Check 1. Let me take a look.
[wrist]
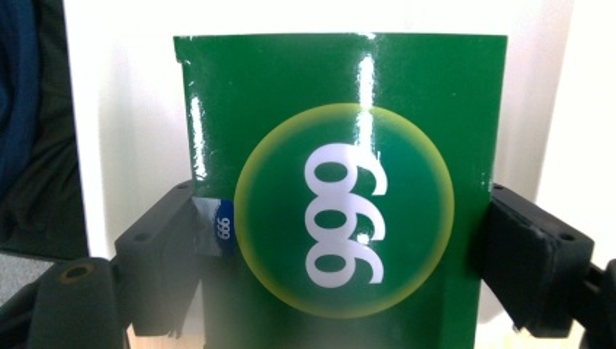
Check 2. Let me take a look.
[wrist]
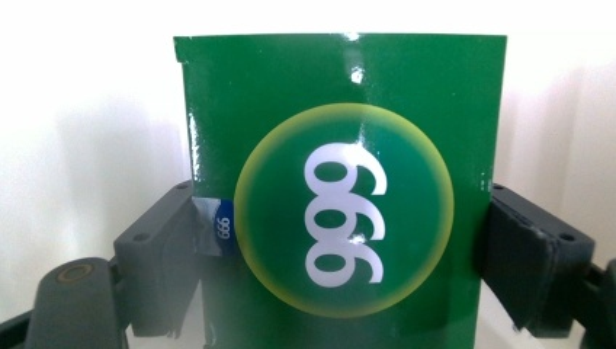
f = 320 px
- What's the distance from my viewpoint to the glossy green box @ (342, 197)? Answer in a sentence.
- That's 7.6 cm.
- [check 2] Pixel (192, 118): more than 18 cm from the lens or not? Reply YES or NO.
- NO
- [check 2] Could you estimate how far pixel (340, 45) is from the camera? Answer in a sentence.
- Pixel (340, 45) sits about 6.9 cm away.
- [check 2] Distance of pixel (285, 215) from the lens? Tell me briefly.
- 7.8 cm from the camera.
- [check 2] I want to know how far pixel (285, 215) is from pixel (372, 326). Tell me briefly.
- Close to 3.8 cm.
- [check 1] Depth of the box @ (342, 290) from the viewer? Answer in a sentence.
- It's roughly 8.2 cm from the lens.
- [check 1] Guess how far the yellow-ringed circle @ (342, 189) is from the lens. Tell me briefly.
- Looks like 7.6 cm.
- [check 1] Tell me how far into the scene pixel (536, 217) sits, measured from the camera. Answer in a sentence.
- It's 7.2 cm away.
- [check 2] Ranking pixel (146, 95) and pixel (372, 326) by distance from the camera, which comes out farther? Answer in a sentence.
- Pixel (146, 95) is farther.
